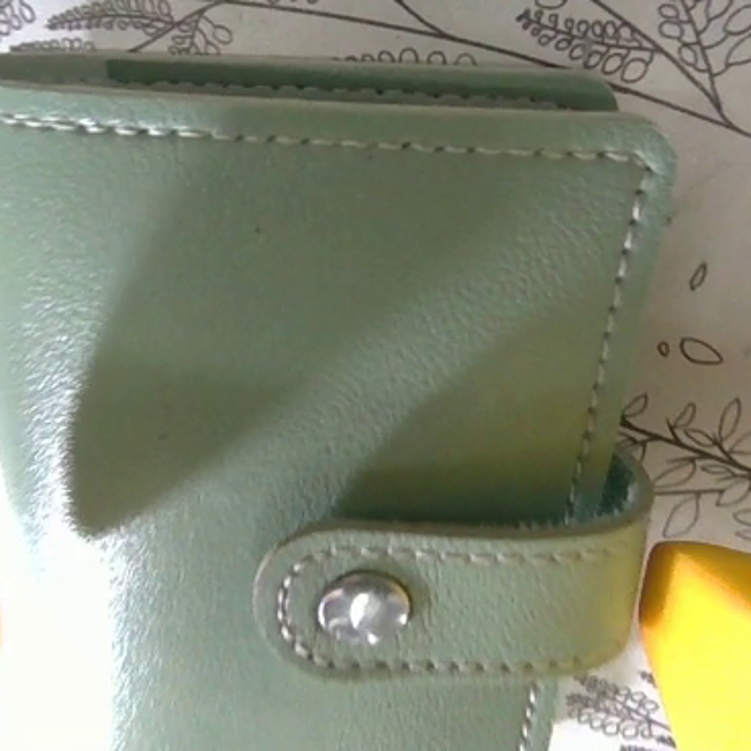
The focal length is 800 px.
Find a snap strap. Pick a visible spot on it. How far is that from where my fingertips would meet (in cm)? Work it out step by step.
Where the fingertips would meet: pixel (320, 586), depth ≈ 9.3 cm
Snap strap: pixel (356, 598), depth ≈ 8.0 cm
Ahead = object depth − fingertip depth = 8.0 − 9.3 = -1.3 cm
Right of the fingertips ≈ 0.3 cm
Down from the fingertips ≈ -0.4 cm
Total distance = √(ahead² + right² + down²) = √((-1.3)² + 0.3² + (-0.4)²) = 1.4 cm
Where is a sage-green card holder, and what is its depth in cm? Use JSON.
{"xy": [307, 309], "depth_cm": 7.7}
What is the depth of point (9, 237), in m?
0.078
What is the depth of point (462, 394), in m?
0.079
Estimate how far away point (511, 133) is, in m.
0.071
